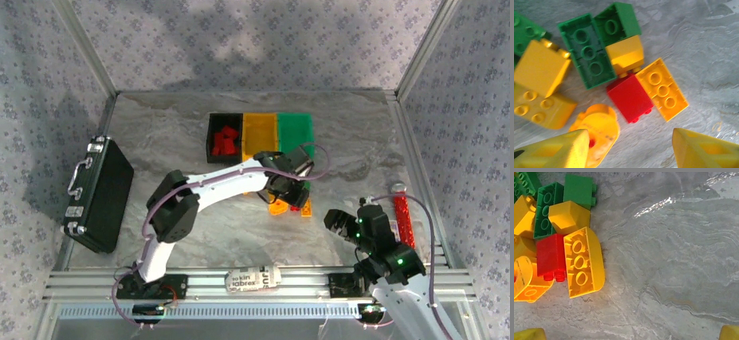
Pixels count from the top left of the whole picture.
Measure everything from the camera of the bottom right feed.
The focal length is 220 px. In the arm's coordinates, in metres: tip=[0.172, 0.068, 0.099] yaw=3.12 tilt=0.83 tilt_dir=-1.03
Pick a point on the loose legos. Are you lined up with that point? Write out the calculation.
Loose legos: pixel (550, 242)
Spot straight below the gripper: (690, 322)
Offset right in the image ≈ -0.126 m
Offset up in the image ≈ 0.078 m
Image right, in the arm's axes = (cos(yaw), sin(yaw)) = (cos(3.12), sin(3.12)) = (-1.000, 0.022)
Image up, in the arm's axes = (-sin(yaw), cos(yaw)) = (-0.022, -1.000)
Move = offset right * image right + offset up * image up = -0.126 * (-1.000, 0.022) + 0.078 * (-0.022, -1.000) = (0.124, -0.081) m
Target = tip + move = (0.172, 0.068) + (0.124, -0.081) = (0.296, -0.013) m
Distance to move = sqrt(0.124^2 + (-0.081)^2) = 0.148 m
Lined up (within 0.02 m)? 0.148 >= 0.02, so no
